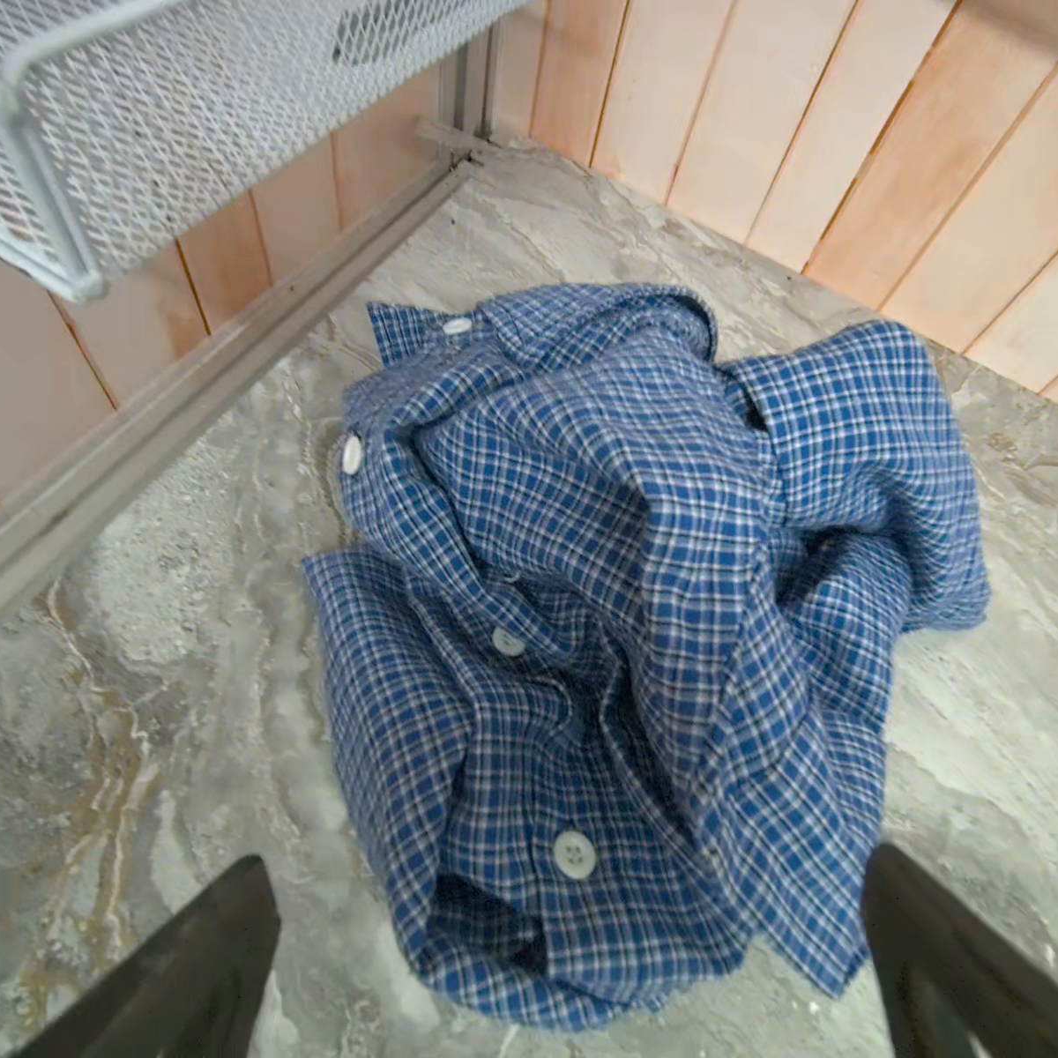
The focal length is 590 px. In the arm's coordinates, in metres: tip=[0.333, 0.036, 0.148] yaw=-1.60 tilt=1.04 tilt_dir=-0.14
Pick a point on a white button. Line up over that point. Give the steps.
White button: pixel (575, 853)
Going straight down, the gripper lands at: (500, 914)
Error right in the image ≈ 0.022 m
Error up in the image ≈ 0.014 m
Image right, in the arm's axes = (cos(yaw), sin(yaw)) = (cos(-1.60), sin(-1.60)) = (-0.029, -1.000)
Image up, in the arm's axes = (-sin(yaw), cos(yaw)) = (1.000, -0.029)
Move = error right × image right + error up × image up = 0.022 × (-0.029, -1.000) + 0.014 × (1.000, -0.029) = (0.013, -0.022) m
New position = tip + move = (0.333, 0.036) + (0.013, -0.022) = (0.346, 0.014) m
Length of the move = √(0.013² + (-0.022)²) = 0.026 m
Lined up before moving (within 0.02 m)? 0.026 ≥ 0.02, so no
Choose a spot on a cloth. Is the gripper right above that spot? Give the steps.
Cloth: pixel (651, 560)
Going straight down, the gripper lands at: (500, 914)
Error right in the image ≈ 0.025 m
Error up in the image ≈ 0.067 m
Image right, in the arm's axes = (cos(yaw), sin(yaw)) = (cos(-1.60), sin(-1.60)) = (-0.029, -1.000)
Image up, in the arm's axes = (-sin(yaw), cos(yaw)) = (1.000, -0.029)
Move = error right × image right + error up × image up = 0.025 × (-0.029, -1.000) + 0.067 × (1.000, -0.029) = (0.066, -0.027) m
New position = tip + move = (0.333, 0.036) + (0.066, -0.027) = (0.399, 0.009) m
Length of the move = √(0.066² + (-0.027)²) = 0.071 m
Lined up (within 0.02 m)? 0.071 ≥ 0.02, so no
